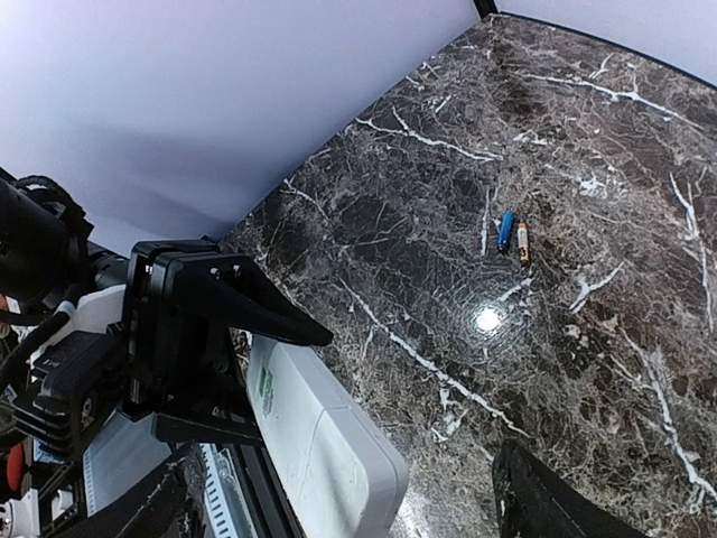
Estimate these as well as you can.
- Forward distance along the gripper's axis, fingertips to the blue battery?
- 29.0 centimetres
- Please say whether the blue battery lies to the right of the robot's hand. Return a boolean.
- true
